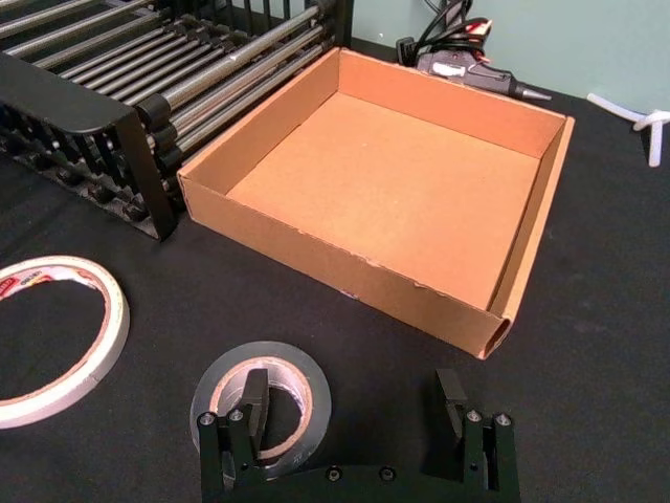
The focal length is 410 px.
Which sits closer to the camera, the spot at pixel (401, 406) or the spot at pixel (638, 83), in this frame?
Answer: spot at pixel (401, 406)
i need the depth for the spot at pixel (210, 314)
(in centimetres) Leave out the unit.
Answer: 22.8
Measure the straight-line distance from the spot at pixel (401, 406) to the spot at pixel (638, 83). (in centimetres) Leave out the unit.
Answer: 37.0
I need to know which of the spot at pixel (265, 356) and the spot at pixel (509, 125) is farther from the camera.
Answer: spot at pixel (509, 125)
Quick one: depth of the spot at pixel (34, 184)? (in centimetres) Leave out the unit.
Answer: 28.9
